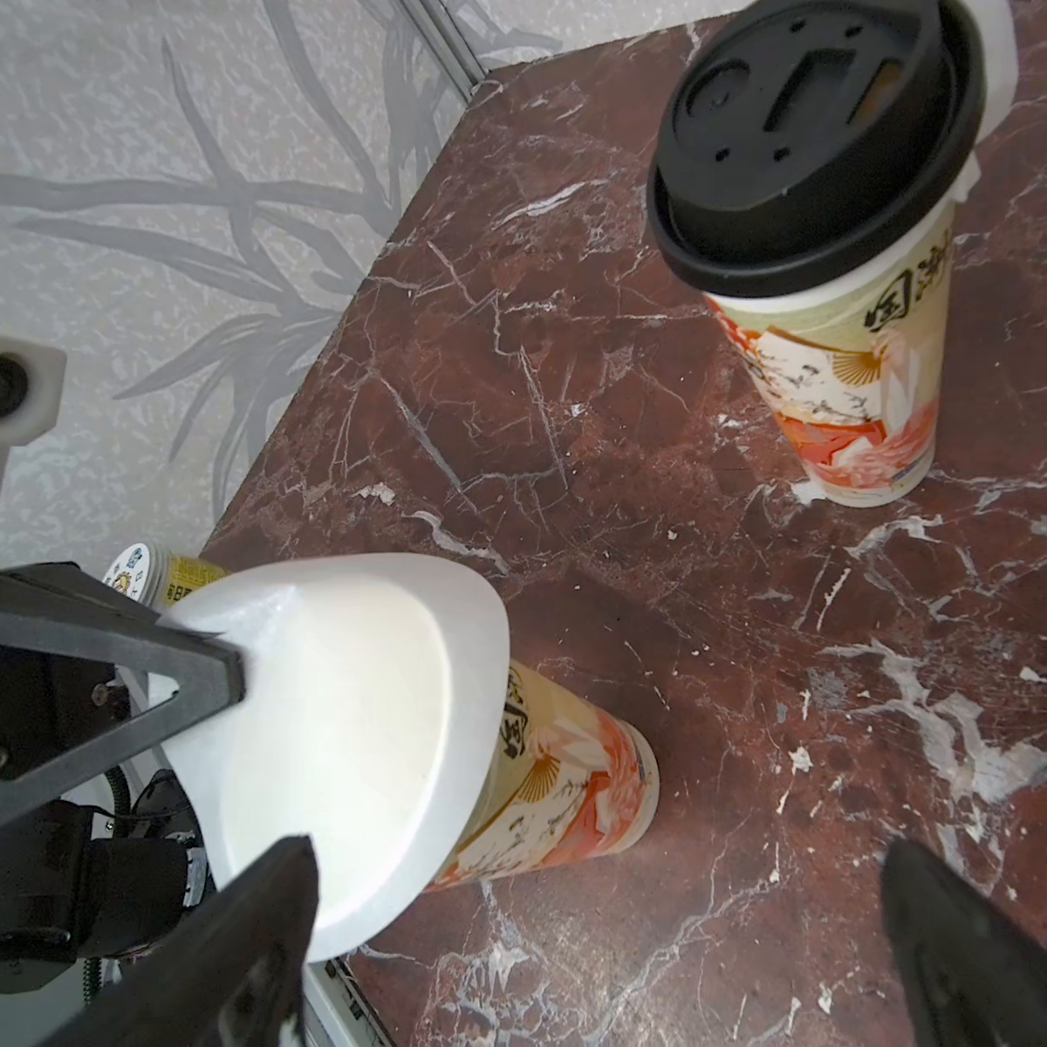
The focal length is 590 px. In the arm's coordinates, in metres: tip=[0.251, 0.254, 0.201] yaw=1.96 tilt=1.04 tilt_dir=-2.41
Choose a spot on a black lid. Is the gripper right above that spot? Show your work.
Black lid: pixel (818, 128)
Going straight down, the gripper lands at: (827, 863)
Error right in the picture ≈ 0.058 m
Error up in the picture ≈ 0.150 m
Picture right, in the arm's axes = (cos(yaw), sin(yaw)) = (cos(1.96), sin(1.96)) = (-0.379, 0.925)
Picture up, in the arm's axes = (-sin(yaw), cos(yaw)) = (-0.925, -0.379)
Move = error right * picture right + error up * picture up = 0.058 * (-0.379, 0.925) + 0.150 * (-0.925, -0.379) = (-0.161, -0.003) m
New position = tip + move = (0.251, 0.254) + (-0.161, -0.003) = (0.090, 0.251) m
Distance to move = sqrt((-0.161)^2 + (-0.003)^2) = 0.161 m
Lined up (within 0.02 m)? 0.161 >= 0.02, so no
